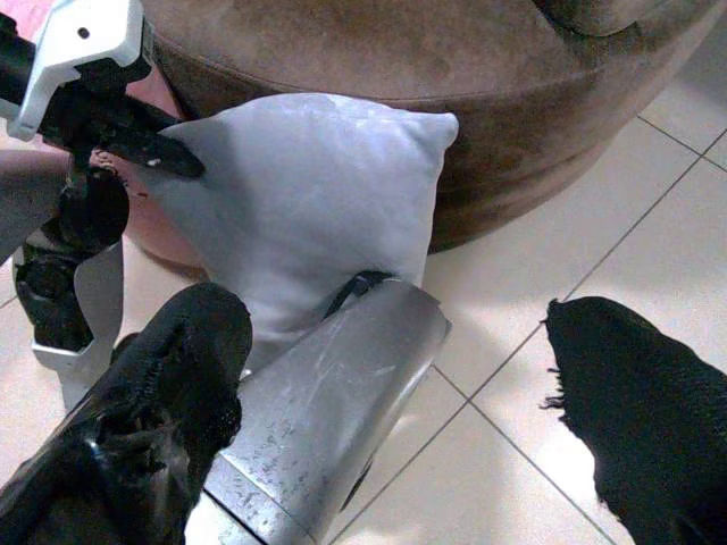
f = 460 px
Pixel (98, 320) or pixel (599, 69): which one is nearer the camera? Pixel (599, 69)
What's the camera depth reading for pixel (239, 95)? Approximately 0.418 meters
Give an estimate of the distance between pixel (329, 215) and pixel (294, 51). Approximately 0.150 meters
